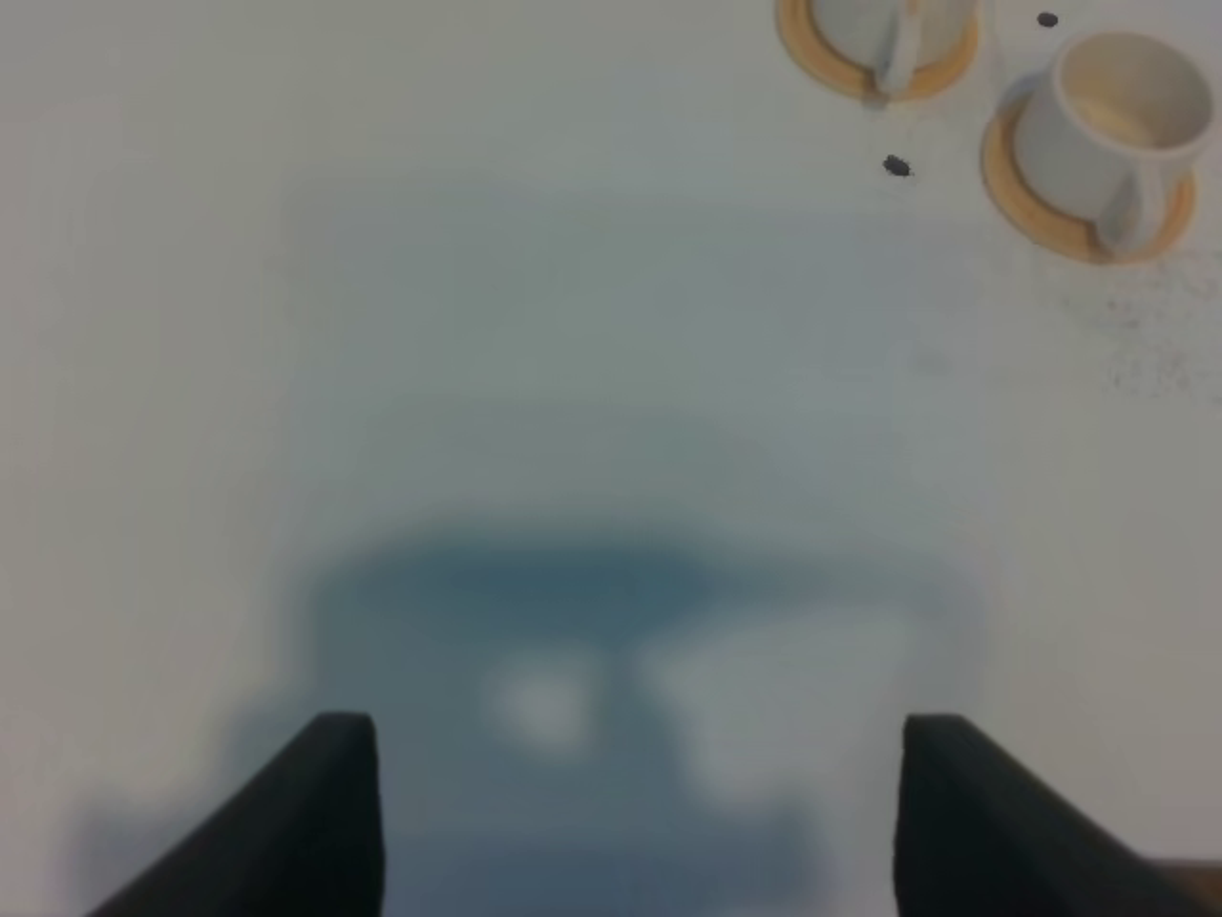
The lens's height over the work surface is three hundred twenty-eight millimetres.
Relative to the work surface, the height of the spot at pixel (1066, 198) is sixteen millimetres.
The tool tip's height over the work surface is two hundred four millimetres.
